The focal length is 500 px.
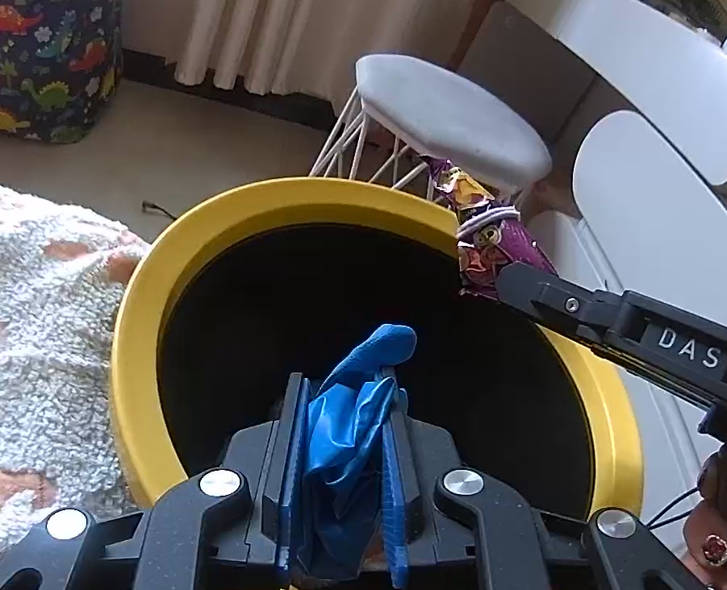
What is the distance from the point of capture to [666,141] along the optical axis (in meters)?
0.52

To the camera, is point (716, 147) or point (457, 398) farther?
point (716, 147)

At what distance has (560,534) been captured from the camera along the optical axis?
75 mm

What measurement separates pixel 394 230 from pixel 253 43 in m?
1.00

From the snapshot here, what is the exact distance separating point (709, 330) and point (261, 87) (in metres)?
1.23

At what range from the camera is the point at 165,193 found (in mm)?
999

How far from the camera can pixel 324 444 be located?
0.304 feet

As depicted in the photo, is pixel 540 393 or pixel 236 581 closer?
pixel 236 581

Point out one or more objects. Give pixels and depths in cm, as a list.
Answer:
- bin (143, 340): 17.5 cm
- stool (449, 122): 67.3 cm

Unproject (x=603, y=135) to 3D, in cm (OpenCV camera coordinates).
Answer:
(35.2, -22.7, 63.5)

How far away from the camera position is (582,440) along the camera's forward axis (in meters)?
0.26

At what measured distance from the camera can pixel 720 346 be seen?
109 millimetres

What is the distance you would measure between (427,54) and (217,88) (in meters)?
0.56

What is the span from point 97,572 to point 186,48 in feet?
3.97

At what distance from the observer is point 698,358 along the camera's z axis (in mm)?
115

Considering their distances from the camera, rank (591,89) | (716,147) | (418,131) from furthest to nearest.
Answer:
(591,89)
(418,131)
(716,147)

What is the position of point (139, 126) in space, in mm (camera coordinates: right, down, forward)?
(-554, -417, 1098)

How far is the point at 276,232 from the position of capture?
0.27 meters
